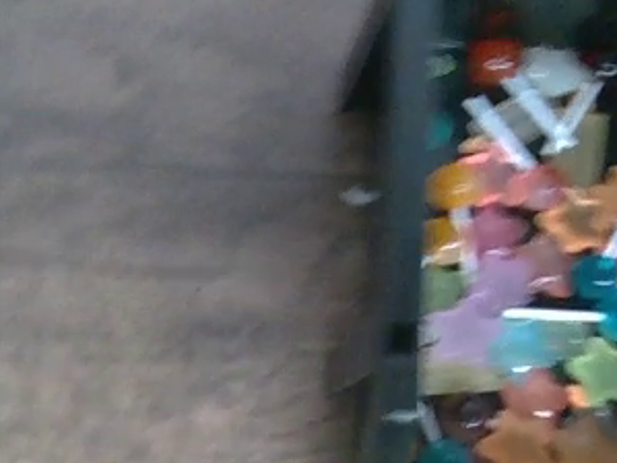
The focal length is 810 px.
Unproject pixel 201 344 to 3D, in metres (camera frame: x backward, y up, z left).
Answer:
(-0.240, -0.034, 0.032)

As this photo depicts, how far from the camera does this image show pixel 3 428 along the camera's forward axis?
22.5cm

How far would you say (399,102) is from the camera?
18.3 centimetres

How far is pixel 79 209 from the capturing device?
9.71 inches

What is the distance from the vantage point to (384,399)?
6.49 inches

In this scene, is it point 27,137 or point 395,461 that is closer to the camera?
point 395,461

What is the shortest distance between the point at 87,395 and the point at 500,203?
0.139 m

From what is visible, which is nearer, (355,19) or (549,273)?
(549,273)

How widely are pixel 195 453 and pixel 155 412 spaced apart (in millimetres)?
17

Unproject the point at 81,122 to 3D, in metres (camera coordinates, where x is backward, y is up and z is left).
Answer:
(-0.255, 0.033, 0.070)

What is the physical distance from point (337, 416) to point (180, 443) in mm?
47

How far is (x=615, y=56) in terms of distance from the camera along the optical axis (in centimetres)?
27.4

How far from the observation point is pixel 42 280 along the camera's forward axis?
23.9 cm

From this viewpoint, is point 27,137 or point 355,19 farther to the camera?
point 355,19

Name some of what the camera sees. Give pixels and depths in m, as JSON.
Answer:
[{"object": "candies", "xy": [533, 346], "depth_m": 0.244}]

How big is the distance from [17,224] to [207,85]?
0.241 feet

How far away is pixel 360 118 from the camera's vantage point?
268mm

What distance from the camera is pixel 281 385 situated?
24.0 cm
